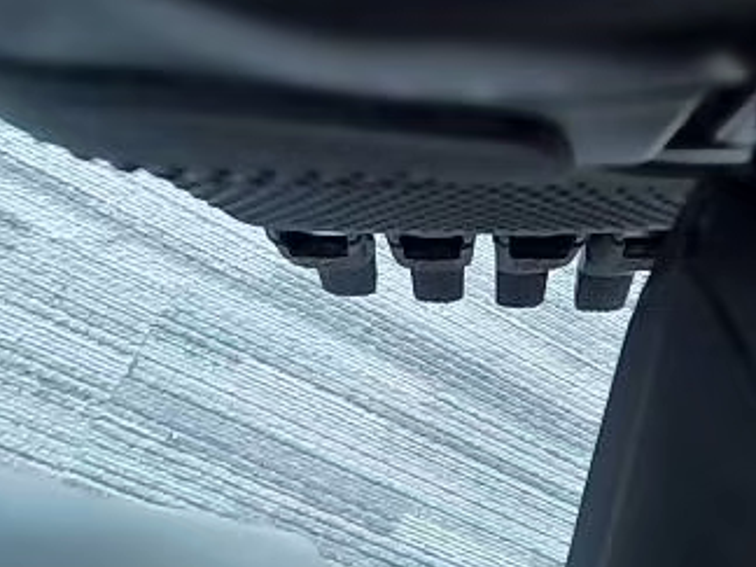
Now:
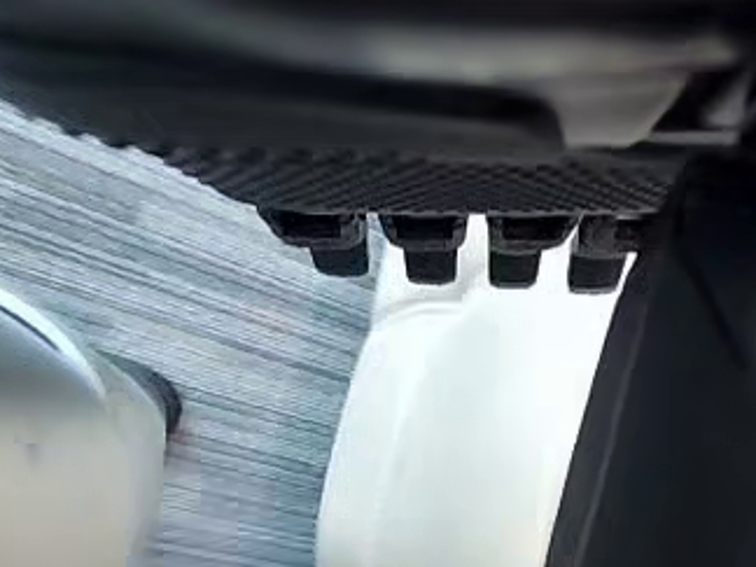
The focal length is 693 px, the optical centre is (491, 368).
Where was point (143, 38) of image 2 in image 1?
on the gripper
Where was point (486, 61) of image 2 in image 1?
moved
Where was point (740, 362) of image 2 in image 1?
on the gripper
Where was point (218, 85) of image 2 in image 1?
on the gripper
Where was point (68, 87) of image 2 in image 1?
on the gripper
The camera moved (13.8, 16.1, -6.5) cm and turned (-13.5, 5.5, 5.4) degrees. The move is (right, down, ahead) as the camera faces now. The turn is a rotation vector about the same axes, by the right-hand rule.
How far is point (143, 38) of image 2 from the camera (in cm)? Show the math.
In image 1: it moves with the camera, so can't triangulate
Depth ≈ 4.8 cm
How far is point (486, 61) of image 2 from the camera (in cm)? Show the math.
In image 1: it moved, so can't triangulate
Depth ≈ 4.9 cm
